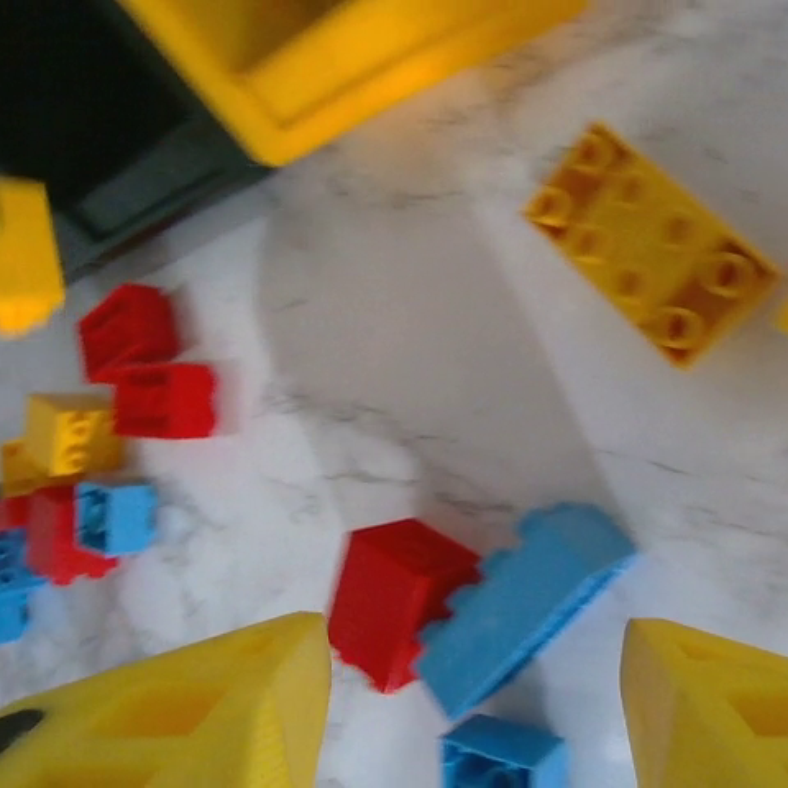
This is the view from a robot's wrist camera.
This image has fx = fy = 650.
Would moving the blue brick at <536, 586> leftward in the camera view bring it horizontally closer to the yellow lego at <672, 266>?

No.

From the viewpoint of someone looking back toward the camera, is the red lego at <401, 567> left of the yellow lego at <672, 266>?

No.

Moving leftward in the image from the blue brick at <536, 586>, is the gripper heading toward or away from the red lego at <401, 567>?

Toward.

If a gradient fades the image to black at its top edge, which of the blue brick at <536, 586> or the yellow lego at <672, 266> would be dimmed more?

The yellow lego.

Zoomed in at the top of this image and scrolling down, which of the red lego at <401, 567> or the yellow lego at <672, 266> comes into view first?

The yellow lego.

